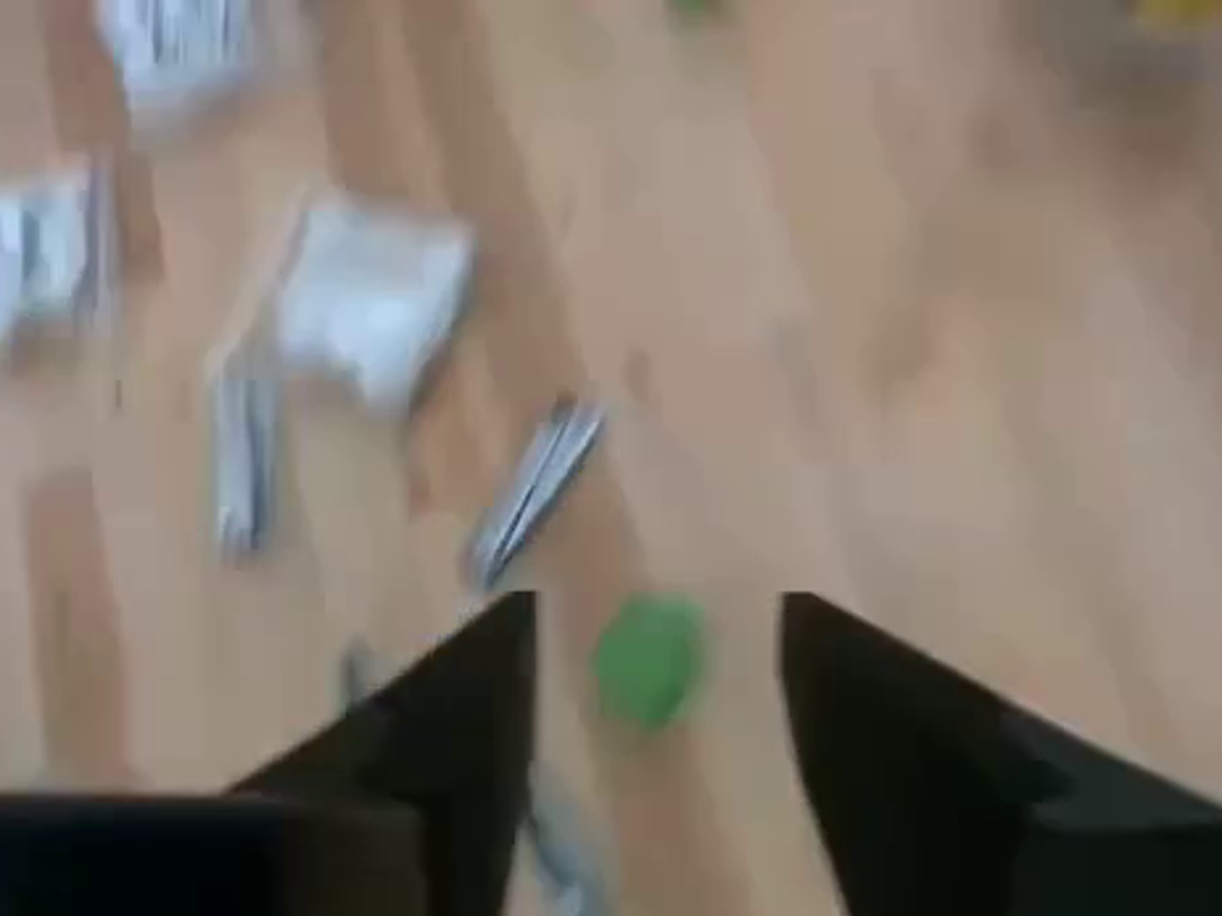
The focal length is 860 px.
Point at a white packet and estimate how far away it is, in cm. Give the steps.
Location: (25, 246)
Edges: (2, 190), (38, 331)
Apparent span = sqrt((38 - 2)**2 + (331 - 190)**2) = 146 px
Physical span ~ 6.8 cm
Distance from the camera = focal length * physical span / apparent span = 860 * 6.8 / 146 = 40.1 cm
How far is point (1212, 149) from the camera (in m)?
0.305
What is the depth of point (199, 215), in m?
0.388
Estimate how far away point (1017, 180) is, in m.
0.317
